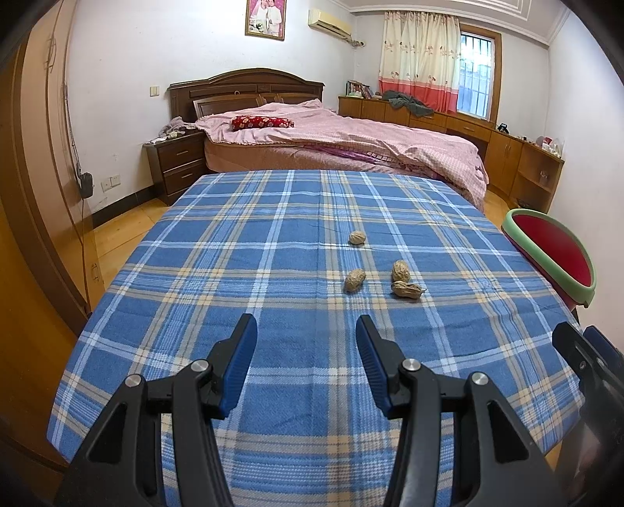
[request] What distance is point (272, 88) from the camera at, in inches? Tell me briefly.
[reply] Point (272, 88) has a depth from the camera of 84.0 in.
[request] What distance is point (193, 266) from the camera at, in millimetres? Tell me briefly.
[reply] The range from the camera to point (193, 266) is 231 mm.
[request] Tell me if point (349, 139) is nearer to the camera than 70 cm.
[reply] No
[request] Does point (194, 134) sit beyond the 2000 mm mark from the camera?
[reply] No
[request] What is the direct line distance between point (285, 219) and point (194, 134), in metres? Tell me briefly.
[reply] Straight-line distance, point (285, 219) to point (194, 134): 1.685 m.
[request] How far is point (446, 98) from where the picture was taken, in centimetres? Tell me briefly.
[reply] Point (446, 98) sits 233.6 cm from the camera.
